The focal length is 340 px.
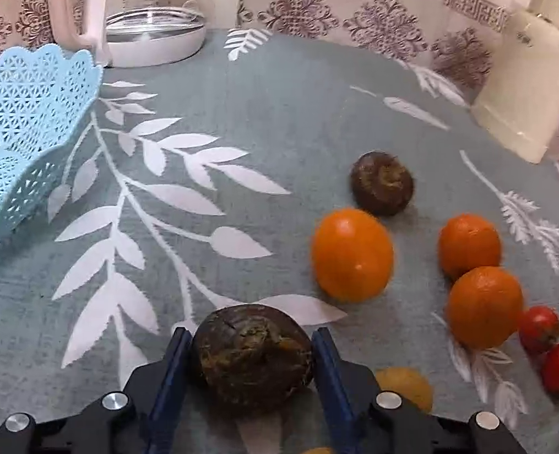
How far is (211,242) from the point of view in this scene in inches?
6.33

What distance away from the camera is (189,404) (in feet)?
0.347

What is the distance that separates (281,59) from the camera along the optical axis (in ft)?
1.184

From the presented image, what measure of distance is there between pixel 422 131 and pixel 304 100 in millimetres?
114

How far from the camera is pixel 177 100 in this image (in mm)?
252

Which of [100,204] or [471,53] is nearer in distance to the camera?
[100,204]

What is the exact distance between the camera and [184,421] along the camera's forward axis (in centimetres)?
10.1

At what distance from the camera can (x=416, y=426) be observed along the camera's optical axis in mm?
65

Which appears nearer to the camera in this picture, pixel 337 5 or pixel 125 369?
pixel 125 369

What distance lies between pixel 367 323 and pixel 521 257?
0.151 meters

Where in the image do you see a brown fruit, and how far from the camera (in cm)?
[251, 357], 10.0 cm

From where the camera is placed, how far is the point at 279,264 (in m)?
0.159

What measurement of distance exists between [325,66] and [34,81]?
12.00 inches

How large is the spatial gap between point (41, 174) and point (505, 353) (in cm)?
23.1

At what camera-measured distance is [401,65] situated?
0.446 metres

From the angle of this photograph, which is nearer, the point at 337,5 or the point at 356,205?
the point at 356,205

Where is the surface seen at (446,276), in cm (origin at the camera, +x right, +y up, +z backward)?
(9.5, -2.6, -17.4)

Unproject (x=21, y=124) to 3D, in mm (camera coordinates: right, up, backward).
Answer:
(-177, 77, -179)
